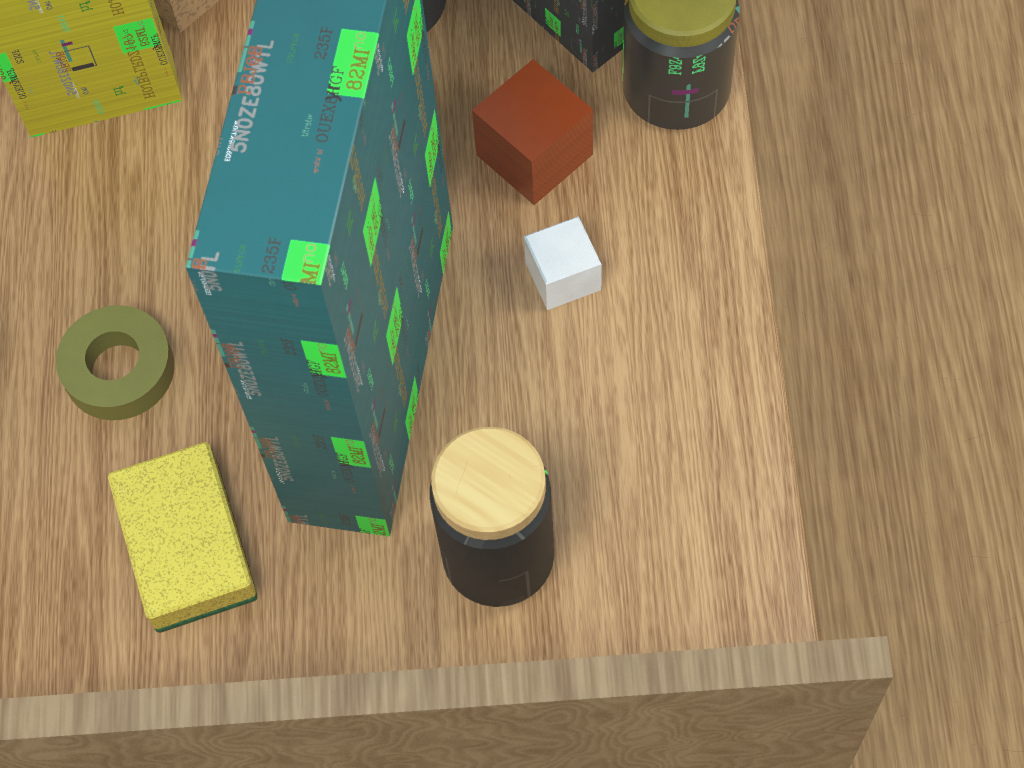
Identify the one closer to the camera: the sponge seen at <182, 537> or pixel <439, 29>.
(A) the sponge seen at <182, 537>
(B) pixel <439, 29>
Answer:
(A)
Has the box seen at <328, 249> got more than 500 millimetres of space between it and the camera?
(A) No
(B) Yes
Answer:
(B)
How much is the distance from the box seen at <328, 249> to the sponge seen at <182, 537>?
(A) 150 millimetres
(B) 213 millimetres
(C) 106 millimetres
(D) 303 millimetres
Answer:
(D)
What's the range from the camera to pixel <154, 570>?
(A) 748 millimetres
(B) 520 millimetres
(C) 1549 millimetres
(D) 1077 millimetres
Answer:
(D)
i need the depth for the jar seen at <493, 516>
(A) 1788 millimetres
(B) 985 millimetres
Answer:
(B)
